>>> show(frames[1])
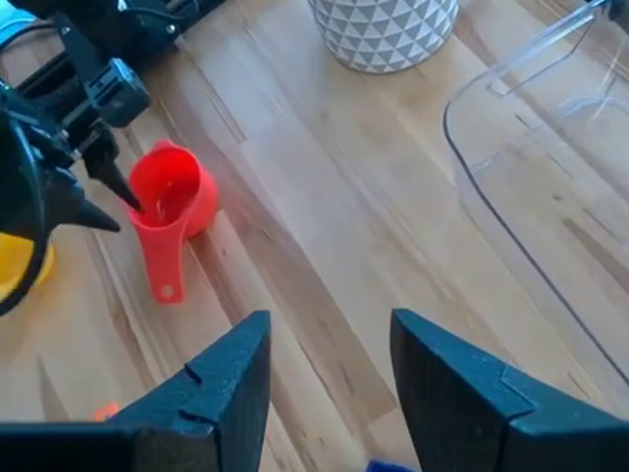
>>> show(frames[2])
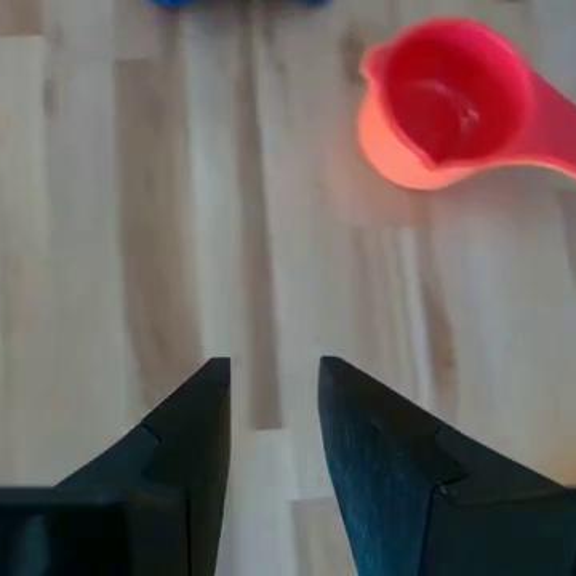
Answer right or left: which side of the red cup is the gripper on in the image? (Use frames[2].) Left
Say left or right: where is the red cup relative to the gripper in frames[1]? Left
